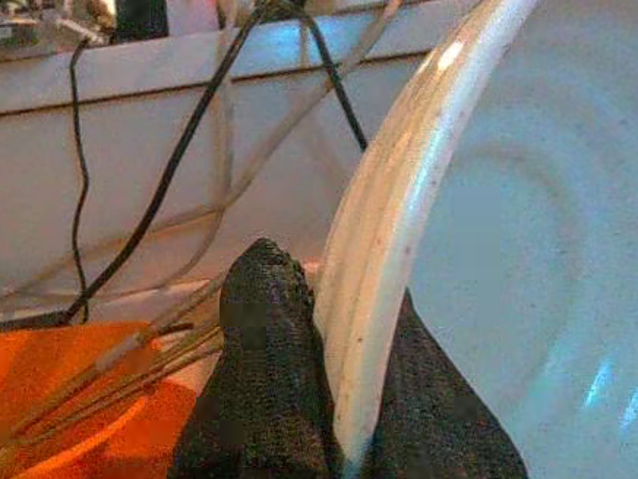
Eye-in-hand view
1. How far is the point at (391, 199) away from the point at (286, 281)?
A. 0.2 in
B. 0.4 in
C. 1.1 in
D. 0.7 in
C
2. How far is the point at (109, 88) away from the point at (354, 342)?
A. 16.4 in
B. 28.5 in
A
3. How far is the point at (136, 109) away from the point at (605, 463)?
A. 22.1 in
B. 10.4 in
C. 15.1 in
D. 7.1 in
C
4. Of the two, the point at (109, 88) and the point at (348, 410), which one is farther back?
A. the point at (109, 88)
B. the point at (348, 410)
A
5. Check whether the distance from the camera to the point at (354, 342) is below 1.1 in.
A. No
B. Yes
A
6. Say the depth of the point at (286, 281).
A. 6.8 in
B. 13.7 in
C. 3.4 in
C
7. The point at (136, 109) vs the point at (605, 463), which is nearer the lens?
A. the point at (605, 463)
B. the point at (136, 109)
A
8. Guess how far the point at (391, 199) is from the lens.
A. 1.3 in
B. 2.5 in
B
